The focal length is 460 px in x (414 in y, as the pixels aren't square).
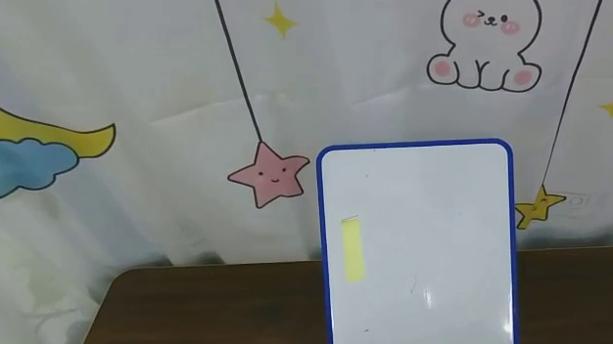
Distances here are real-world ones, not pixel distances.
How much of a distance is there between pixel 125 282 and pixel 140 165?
22.6 centimetres

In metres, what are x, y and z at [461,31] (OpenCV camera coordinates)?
(0.154, -0.154, 0.463)

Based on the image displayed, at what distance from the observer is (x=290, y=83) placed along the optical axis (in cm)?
51.3

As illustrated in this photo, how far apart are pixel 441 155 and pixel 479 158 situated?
0.132ft

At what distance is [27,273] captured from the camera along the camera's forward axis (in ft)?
1.934

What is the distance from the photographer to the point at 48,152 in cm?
59.8

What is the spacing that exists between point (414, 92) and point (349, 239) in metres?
0.194

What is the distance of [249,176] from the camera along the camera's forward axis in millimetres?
584

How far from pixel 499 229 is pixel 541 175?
160mm

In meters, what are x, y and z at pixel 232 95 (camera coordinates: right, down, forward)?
(-0.074, -0.086, 0.521)

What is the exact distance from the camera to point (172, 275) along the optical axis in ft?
2.362

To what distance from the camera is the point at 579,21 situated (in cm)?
44.1

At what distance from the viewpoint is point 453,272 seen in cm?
47.3

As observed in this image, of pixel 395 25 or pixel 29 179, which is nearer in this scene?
pixel 395 25

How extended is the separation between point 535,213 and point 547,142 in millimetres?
143

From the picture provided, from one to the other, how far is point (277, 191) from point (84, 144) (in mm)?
221

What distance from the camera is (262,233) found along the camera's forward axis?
2.144 feet

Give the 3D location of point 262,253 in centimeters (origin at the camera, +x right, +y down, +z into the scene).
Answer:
(-6.3, 13.4, 68.5)

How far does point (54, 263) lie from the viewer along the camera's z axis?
626 mm
